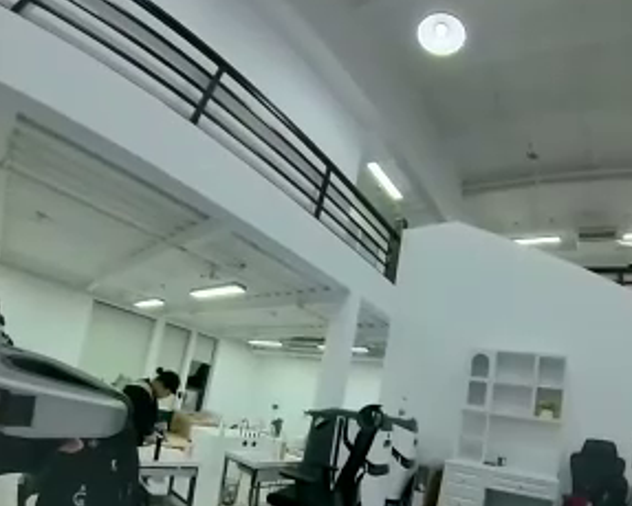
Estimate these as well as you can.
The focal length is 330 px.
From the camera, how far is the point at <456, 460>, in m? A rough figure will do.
Maybe 2.62 meters.
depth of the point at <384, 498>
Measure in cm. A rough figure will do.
About 251 centimeters.
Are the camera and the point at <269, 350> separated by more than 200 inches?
Yep
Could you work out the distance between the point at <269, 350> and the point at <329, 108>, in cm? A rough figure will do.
542 centimeters or so.
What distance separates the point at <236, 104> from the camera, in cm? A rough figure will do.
318 centimeters from the camera.
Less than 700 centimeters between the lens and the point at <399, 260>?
Yep
